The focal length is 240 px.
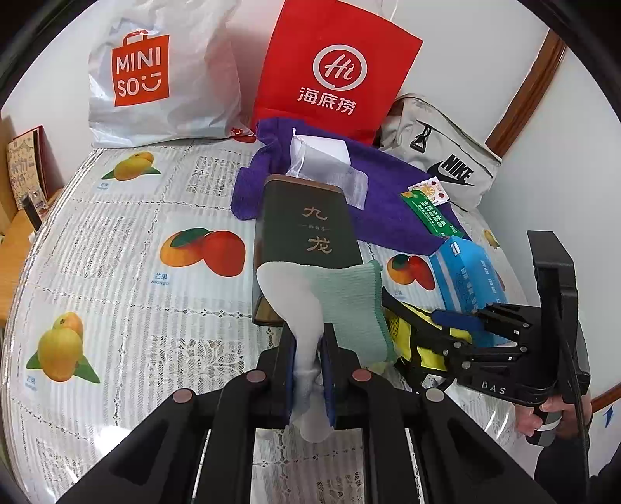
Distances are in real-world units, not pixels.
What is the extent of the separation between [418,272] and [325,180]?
0.564 feet

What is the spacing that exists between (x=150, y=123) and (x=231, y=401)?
0.341 m

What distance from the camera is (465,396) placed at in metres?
0.204

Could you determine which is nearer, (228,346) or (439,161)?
(228,346)

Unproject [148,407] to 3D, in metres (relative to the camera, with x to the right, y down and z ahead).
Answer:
(-0.113, 0.099, 0.122)

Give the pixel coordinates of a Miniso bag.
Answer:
(155,74)

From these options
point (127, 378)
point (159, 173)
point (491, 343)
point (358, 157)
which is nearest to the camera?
point (127, 378)

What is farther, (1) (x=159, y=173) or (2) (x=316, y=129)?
(2) (x=316, y=129)

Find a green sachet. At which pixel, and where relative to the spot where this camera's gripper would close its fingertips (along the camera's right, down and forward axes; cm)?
(431,213), offset (21.4, -13.0, 23.0)

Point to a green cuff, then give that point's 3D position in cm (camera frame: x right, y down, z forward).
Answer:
[349,299], at (2.7, 1.8, 14.6)

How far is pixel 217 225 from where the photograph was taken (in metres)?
0.229

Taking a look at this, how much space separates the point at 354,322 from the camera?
0.141 metres

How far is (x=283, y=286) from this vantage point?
12.4 cm

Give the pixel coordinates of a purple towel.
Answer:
(388, 217)

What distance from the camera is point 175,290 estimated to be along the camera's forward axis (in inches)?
7.06

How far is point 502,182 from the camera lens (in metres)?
0.541

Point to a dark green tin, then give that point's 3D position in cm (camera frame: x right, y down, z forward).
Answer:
(307, 237), at (0.1, -2.3, 17.1)

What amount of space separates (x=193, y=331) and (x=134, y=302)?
0.059 m

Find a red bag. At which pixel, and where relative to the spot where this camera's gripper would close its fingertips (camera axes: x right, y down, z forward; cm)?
(338, 74), offset (5.0, -33.9, 14.6)

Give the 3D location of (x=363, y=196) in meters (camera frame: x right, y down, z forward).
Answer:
(0.074, -0.095, 0.296)

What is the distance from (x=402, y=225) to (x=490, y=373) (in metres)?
0.199

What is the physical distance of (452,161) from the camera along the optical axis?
399mm

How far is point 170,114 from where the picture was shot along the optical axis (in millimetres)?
222
